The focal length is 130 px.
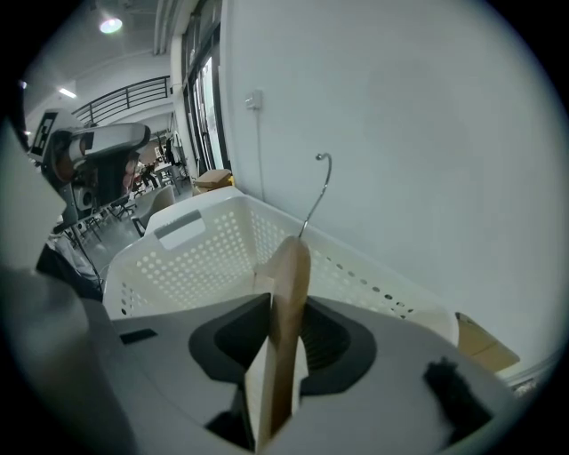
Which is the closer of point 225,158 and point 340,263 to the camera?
point 340,263

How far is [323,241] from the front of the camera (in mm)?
161

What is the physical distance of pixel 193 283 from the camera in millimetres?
237

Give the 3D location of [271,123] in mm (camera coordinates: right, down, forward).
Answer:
(-64, -456, 495)

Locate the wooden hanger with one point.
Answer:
(290, 285)

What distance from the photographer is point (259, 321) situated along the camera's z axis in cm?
8.1

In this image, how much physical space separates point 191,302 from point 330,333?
321mm

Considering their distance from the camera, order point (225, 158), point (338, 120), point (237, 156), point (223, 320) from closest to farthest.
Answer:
point (223, 320) → point (338, 120) → point (237, 156) → point (225, 158)

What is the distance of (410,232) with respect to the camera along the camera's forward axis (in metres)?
0.303

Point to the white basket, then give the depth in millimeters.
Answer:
(200,258), 234 millimeters

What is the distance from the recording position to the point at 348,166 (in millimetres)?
367

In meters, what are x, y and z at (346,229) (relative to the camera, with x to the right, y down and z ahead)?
(0.224, 0.003, 0.477)

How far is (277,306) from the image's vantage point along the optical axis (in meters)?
0.092

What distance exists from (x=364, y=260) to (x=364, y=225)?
338 millimetres

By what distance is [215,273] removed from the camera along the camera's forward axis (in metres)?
0.270

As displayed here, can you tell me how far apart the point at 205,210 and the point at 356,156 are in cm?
40.2

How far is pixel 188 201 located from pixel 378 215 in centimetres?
101.2

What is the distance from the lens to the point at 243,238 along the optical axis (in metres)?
0.290

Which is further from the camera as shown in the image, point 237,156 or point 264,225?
point 237,156
